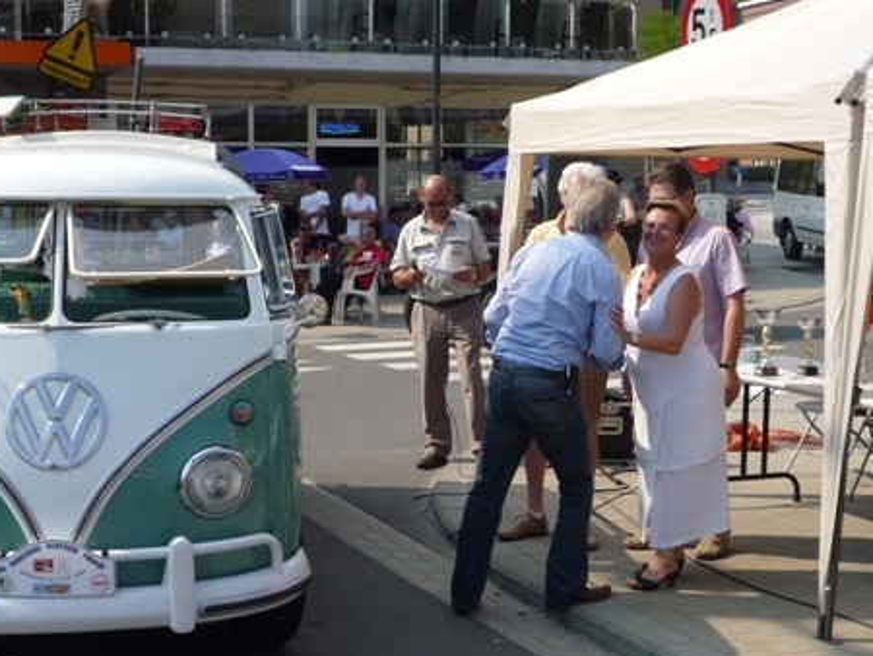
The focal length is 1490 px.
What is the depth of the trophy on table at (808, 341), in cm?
895.7
